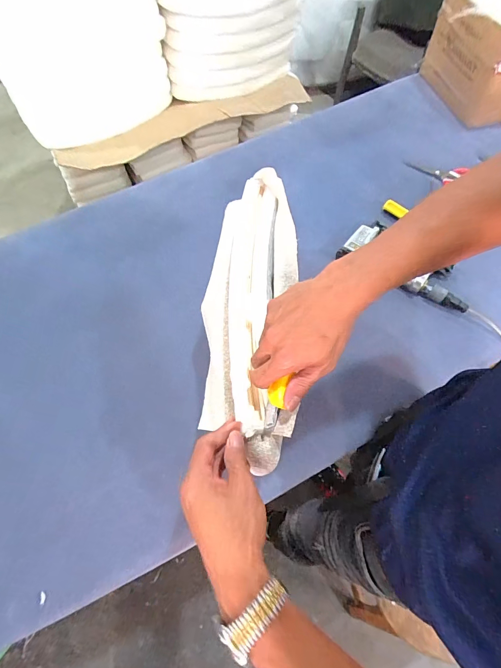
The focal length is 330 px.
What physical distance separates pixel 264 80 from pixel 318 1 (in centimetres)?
97.0

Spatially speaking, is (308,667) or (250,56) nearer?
(308,667)

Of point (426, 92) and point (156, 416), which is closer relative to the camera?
point (156, 416)

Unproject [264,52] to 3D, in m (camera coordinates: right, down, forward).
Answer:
(0.047, -0.907, 1.064)

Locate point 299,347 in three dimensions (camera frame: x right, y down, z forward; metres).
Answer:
(0.046, 0.013, 0.312)

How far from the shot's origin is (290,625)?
0.788ft

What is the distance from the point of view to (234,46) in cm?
101.9

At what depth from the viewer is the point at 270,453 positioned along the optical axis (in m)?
0.35

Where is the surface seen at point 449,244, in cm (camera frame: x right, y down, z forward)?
(18.3, -8.2, 30.3)

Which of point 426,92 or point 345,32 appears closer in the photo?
point 426,92

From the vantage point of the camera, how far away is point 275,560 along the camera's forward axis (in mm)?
1120

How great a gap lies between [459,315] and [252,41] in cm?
101.3

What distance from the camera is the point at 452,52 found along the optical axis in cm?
80.2

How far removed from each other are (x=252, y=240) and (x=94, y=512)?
47.2 cm

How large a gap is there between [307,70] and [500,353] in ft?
7.09

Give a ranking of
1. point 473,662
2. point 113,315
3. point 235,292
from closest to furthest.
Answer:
point 473,662 < point 235,292 < point 113,315

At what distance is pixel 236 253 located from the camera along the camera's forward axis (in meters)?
0.48

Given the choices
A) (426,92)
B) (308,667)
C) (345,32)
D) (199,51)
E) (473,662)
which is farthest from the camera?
(345,32)

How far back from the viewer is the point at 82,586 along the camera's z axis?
466 mm

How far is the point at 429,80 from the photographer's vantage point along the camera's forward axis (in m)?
0.94

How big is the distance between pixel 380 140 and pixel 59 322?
0.89m

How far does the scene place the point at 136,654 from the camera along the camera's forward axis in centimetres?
98.5

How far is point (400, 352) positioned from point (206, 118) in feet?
3.35
